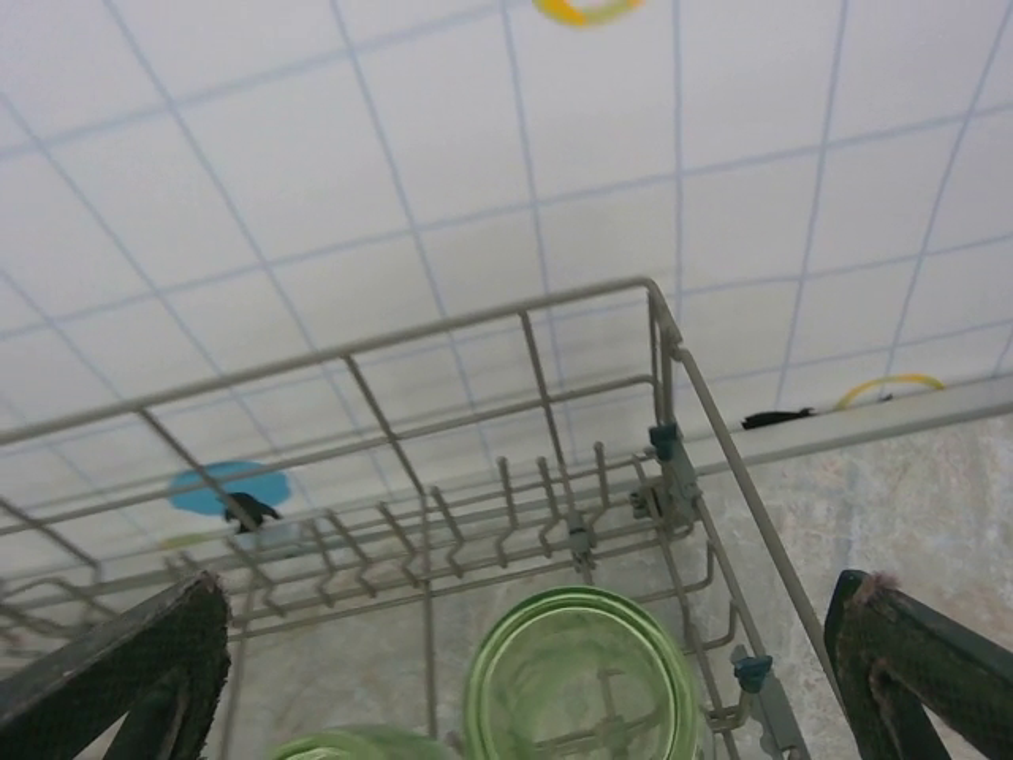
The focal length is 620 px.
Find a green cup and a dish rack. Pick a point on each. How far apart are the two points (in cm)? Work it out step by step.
Green cup: at (581, 703), depth ≈ 29.8 cm
Dish rack: at (572, 513), depth ≈ 35.4 cm
Difference in the image plane ≈ 8.1 cm
Depth difference = 35.4 − 29.8 = 5.6 cm
Distance = √(difference in the image plane² + depth difference²) = √(8.1² + 5.6²) = 9.8 cm
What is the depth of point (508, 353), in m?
0.376
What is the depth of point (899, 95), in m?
0.285
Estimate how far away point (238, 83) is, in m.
0.257
